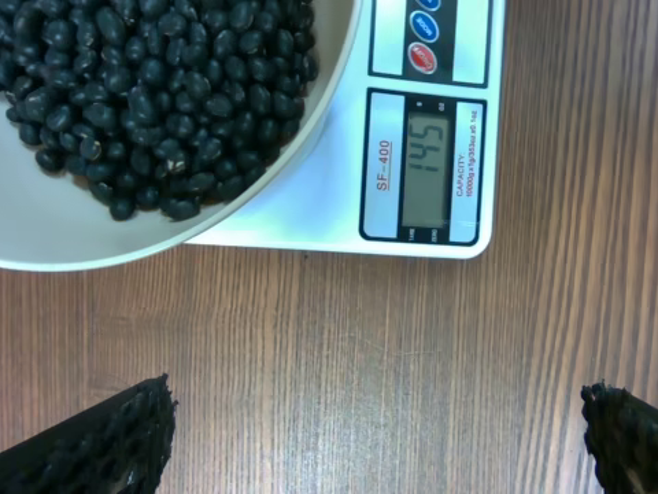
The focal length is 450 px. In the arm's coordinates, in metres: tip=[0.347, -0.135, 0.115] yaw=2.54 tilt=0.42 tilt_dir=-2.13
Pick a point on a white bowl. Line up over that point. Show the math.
White bowl: pixel (30, 224)
Where the gripper would land: (392, 308)
Gap right in the picture ~ -0.119 m
Gap up in the picture ~ 0.039 m
Picture right, in the arm's axes = (cos(yaw), sin(yaw)) = (cos(2.54), sin(2.54)) = (-0.824, 0.566)
Picture up, in the arm's axes = (-sin(yaw), cos(yaw)) = (-0.566, -0.824)
Move = gap right * picture right + gap up * picture up = -0.119 * (-0.824, 0.566) + 0.039 * (-0.566, -0.824) = (0.076, -0.099) m
New position = tip + move = (0.347, -0.135) + (0.076, -0.099) = (0.423, -0.234) m
Length of the move = sqrt(0.076**2 + (-0.099)**2) = 0.125 m
Already lined up (within 0.02 m)? 0.125 >= 0.02, so no
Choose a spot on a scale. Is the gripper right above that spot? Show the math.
Scale: pixel (387, 194)
Where the gripper would land: (392, 308)
Gap right in the picture ~ -0.002 m
Gap up in the picture ~ 0.054 m
Picture right, in the arm's axes = (cos(yaw), sin(yaw)) = (cos(2.54), sin(2.54)) = (-0.824, 0.566)
Picture up, in the arm's axes = (-sin(yaw), cos(yaw)) = (-0.566, -0.824)
Move = gap right * picture right + gap up * picture up = -0.002 * (-0.824, 0.566) + 0.054 * (-0.566, -0.824) = (-0.029, -0.046) m
New position = tip + move = (0.347, -0.135) + (-0.029, -0.046) = (0.318, -0.181) m
Length of the move = sqrt((-0.029)**2 + (-0.046)**2) = 0.054 m
Lined up (within 0.02 m)? 0.054 >= 0.02, so no
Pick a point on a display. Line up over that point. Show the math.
Display: pixel (424, 212)
Where the gripper would land: (392, 308)
Gap right in the picture ~ 0.014 m
Gap up in the picture ~ 0.046 m
Picture right, in the arm's axes = (cos(yaw), sin(yaw)) = (cos(2.54), sin(2.54)) = (-0.824, 0.566)
Picture up, in the arm's axes = (-sin(yaw), cos(yaw)) = (-0.566, -0.824)
Move = gap right * picture right + gap up * picture up = 0.014 * (-0.824, 0.566) + 0.046 * (-0.566, -0.824) = (-0.038, -0.030) m
New position = tip + move = (0.347, -0.135) + (-0.038, -0.030) = (0.309, -0.165) m
Length of the move = sqrt((-0.038)**2 + (-0.030)**2) = 0.048 m
Already lined up (within 0.02 m)? 0.048 >= 0.02, so no
